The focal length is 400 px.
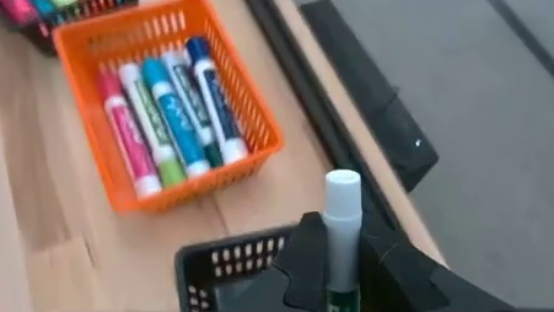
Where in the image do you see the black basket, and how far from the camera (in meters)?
(230, 267), 0.258 meters

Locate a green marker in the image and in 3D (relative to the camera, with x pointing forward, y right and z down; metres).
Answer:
[339,268], at (0.094, 0.015, 0.027)

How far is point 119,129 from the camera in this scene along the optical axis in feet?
0.982

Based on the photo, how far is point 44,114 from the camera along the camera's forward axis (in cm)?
32.2

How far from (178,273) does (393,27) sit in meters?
1.566

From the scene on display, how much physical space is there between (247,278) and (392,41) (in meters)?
1.463

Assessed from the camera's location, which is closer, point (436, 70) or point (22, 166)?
point (22, 166)

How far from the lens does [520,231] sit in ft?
4.032

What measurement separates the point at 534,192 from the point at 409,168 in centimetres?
85.9

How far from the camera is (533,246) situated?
1209 mm

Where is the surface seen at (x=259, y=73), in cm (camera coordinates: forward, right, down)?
(35.7, -1.5, -7.4)

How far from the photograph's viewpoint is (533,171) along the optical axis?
1334 mm

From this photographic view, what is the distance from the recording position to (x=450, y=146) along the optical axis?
134.9 centimetres

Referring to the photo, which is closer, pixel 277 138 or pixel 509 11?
pixel 277 138

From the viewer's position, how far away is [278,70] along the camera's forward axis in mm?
360

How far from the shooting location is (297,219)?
11.81 inches

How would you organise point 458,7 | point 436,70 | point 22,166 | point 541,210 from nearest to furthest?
point 22,166 → point 541,210 → point 436,70 → point 458,7

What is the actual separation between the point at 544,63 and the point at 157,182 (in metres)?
1.802

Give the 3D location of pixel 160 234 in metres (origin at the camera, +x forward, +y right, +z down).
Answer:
(0.287, -0.082, 0.055)
